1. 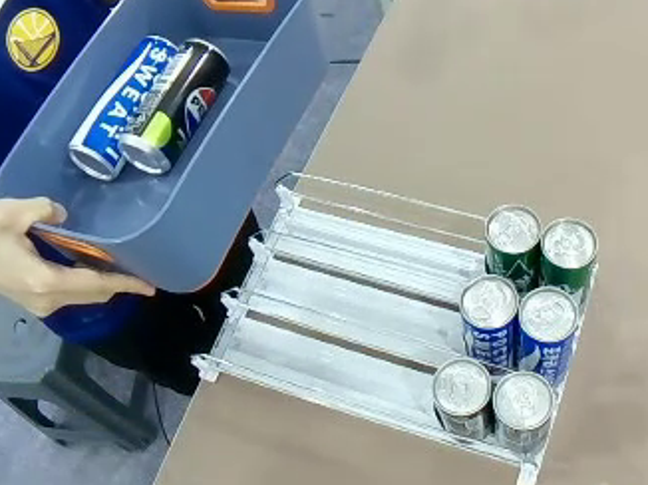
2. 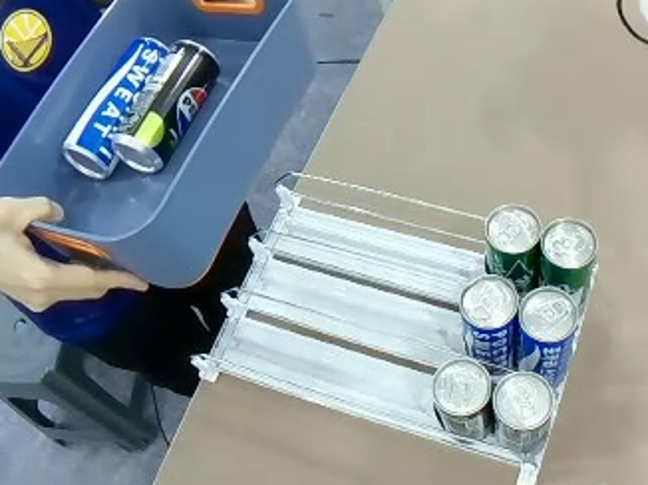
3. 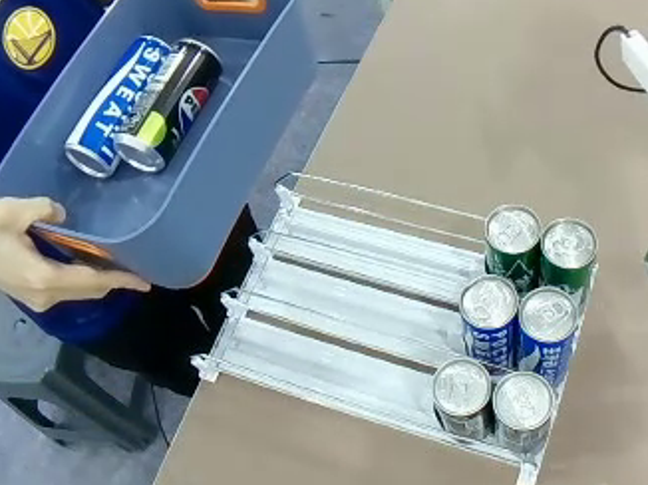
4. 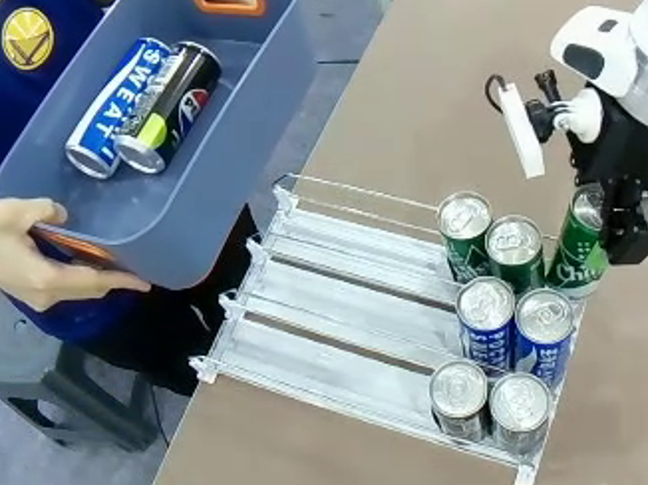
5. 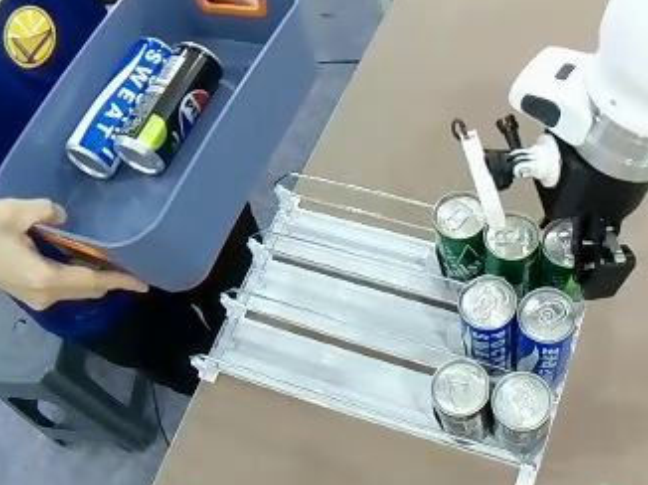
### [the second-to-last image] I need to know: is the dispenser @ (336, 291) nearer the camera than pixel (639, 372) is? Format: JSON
{"result": false}

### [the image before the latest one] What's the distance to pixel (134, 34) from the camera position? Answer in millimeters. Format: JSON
{"result_mm": 667}

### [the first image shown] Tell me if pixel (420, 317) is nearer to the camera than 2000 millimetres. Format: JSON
{"result": true}

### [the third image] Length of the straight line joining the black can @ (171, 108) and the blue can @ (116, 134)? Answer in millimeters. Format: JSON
{"result_mm": 52}

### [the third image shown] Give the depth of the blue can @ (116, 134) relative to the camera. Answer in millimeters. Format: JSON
{"result_mm": 587}

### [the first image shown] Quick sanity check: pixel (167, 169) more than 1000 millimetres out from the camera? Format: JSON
{"result": false}

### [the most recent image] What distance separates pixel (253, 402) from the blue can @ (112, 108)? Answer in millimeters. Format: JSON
{"result_mm": 346}

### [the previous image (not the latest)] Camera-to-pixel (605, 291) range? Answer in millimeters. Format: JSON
{"result_mm": 729}

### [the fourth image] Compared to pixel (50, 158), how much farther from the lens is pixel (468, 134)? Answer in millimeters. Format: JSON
{"result_mm": 242}

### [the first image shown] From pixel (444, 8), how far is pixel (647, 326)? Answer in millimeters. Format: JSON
{"result_mm": 539}

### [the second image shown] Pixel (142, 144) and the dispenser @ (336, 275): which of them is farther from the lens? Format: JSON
{"result": "dispenser @ (336, 275)"}

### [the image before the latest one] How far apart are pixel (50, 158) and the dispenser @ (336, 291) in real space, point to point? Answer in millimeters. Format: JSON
{"result_mm": 342}

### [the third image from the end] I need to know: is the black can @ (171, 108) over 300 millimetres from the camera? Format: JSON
{"result": true}

